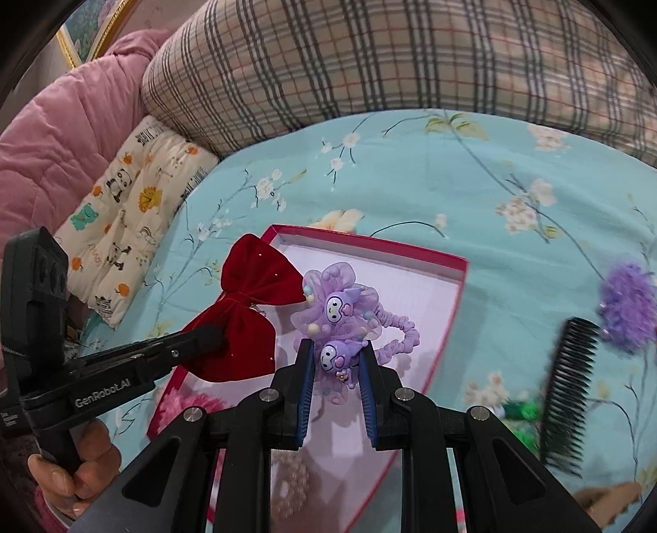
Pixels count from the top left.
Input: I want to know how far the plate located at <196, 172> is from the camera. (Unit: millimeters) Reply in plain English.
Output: No plate in view, so I can't say.
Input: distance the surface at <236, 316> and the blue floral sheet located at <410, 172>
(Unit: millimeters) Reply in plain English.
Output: I get 225 mm.
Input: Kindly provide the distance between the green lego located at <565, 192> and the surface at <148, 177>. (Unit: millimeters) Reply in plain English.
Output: No green lego in view, so I can't say.
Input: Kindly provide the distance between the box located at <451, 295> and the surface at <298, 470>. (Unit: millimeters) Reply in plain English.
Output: The distance is about 182 mm.
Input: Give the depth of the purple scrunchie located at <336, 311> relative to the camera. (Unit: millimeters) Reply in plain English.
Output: Its depth is about 118 mm.
